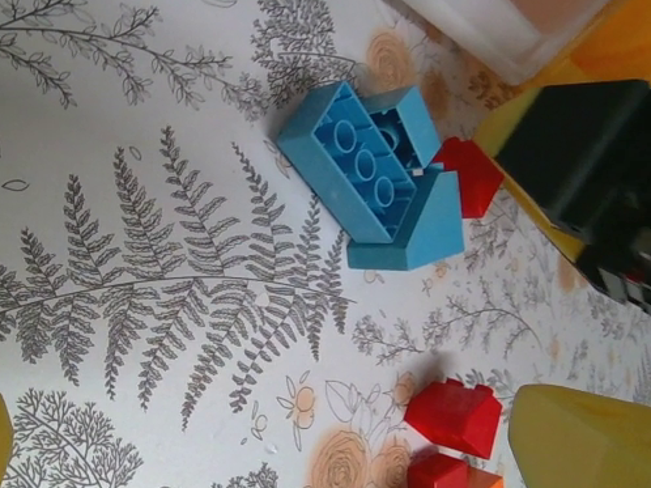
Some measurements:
**For someone standing opposite the camera and facing it, is the red lego at [458, 416] to their right or left of the light blue lego at [332, 141]?**
Left

**If the light blue lego at [332, 141] and the red lego at [458, 416] traded places, would the light blue lego at [332, 141] then be on the right or left of the red lego at [458, 416] in the photo?**
Right

